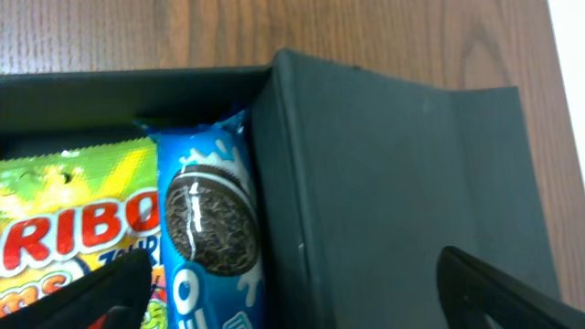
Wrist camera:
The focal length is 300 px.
Q: 23 cm — is the point at 277,133 closer than that to the camera? Write 1 for yes and 0 for no.
A: 1
Q: 40 cm — is the point at 491,211 closer than that to the camera? Write 1 for yes and 0 for no.
A: 1
Q: 50 cm — is the point at 389,66 closer than that to the camera? Write 1 for yes and 0 for no.
A: 1
Q: 8 cm — is the point at 267,239 closer than that to the camera? Write 1 for yes and 0 for no.
A: 0
